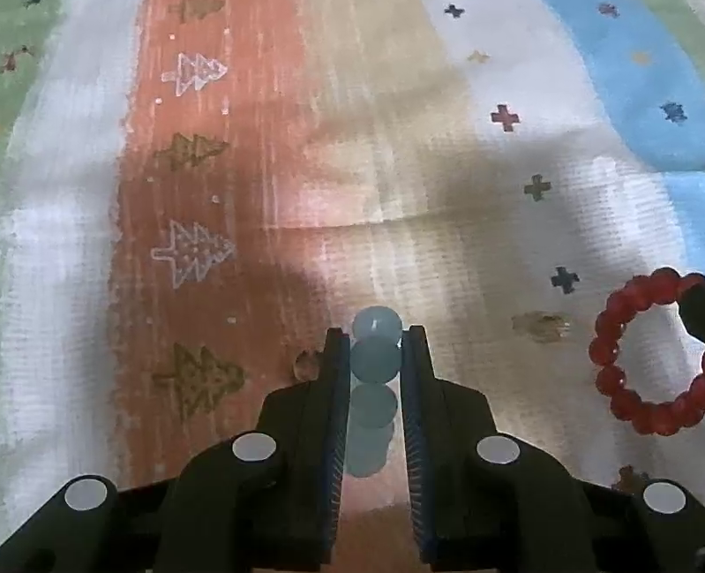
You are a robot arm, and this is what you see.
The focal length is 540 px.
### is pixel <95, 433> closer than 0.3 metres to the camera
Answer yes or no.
yes

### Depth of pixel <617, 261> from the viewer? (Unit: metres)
It's roughly 0.279 metres from the lens.

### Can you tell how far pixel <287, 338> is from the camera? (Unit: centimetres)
25.1 centimetres or so.

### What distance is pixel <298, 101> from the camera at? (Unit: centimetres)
It's 30.9 centimetres away.

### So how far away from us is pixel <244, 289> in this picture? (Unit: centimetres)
Pixel <244, 289> sits about 25.9 centimetres away.

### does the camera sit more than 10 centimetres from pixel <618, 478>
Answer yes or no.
yes

